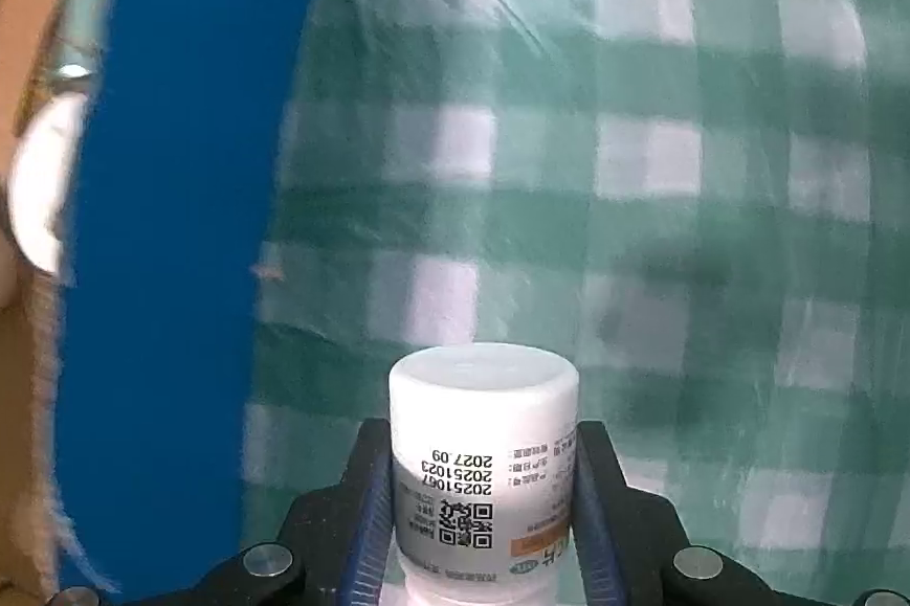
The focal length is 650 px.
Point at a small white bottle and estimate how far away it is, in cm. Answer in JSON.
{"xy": [482, 416], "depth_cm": 9.6}
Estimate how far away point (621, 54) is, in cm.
20.6
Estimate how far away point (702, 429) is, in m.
0.203
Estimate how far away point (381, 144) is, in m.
0.211
